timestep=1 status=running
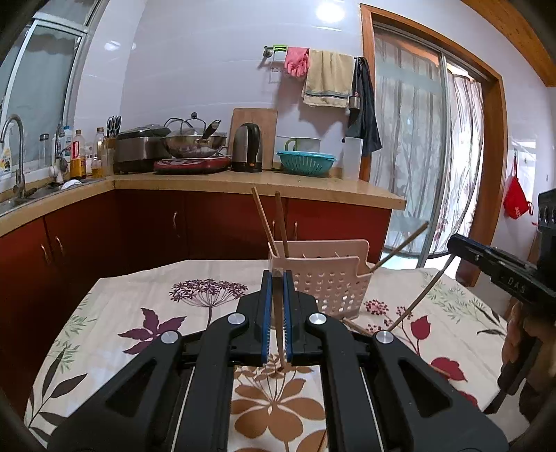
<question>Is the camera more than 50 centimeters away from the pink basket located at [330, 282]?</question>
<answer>no</answer>
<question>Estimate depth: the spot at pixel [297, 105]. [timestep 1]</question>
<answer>106.3 centimeters or so.</answer>
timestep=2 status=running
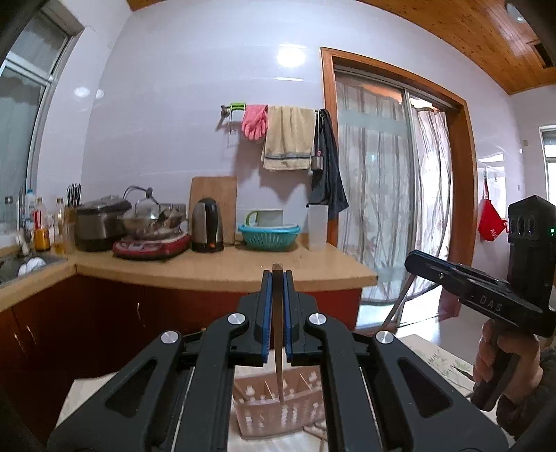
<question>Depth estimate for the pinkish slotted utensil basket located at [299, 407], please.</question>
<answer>Looks like 23.8 centimeters.</answer>
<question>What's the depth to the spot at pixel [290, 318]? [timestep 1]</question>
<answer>It's about 7.8 centimeters away.</answer>
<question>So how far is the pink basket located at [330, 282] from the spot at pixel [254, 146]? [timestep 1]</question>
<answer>Approximately 73.4 centimeters.</answer>
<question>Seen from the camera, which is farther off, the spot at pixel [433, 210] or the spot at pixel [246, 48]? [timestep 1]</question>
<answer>The spot at pixel [433, 210] is the farther one.</answer>
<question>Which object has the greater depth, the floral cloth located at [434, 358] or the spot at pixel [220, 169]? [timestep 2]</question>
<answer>The spot at pixel [220, 169] lies farther out.</answer>
